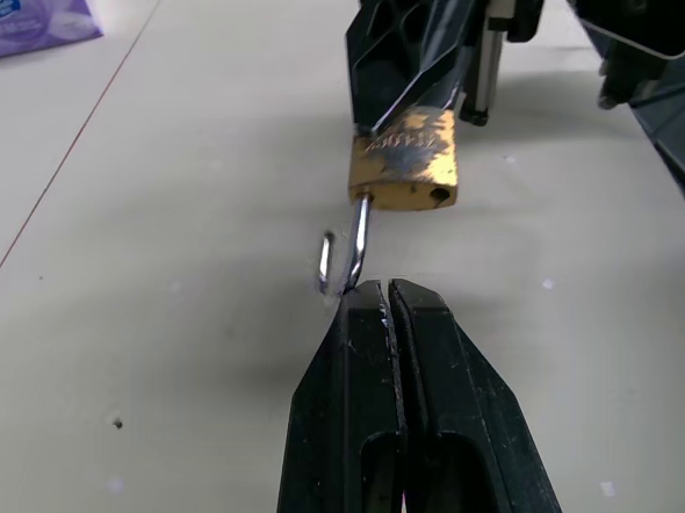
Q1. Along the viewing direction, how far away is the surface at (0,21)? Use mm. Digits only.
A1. 344

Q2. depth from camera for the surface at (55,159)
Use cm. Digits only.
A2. 29.1

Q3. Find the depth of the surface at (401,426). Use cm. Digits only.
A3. 6.0

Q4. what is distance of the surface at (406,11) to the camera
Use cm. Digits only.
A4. 10.5

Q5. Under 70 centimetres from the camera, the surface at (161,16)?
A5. yes

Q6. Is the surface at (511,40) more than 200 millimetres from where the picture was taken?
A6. no

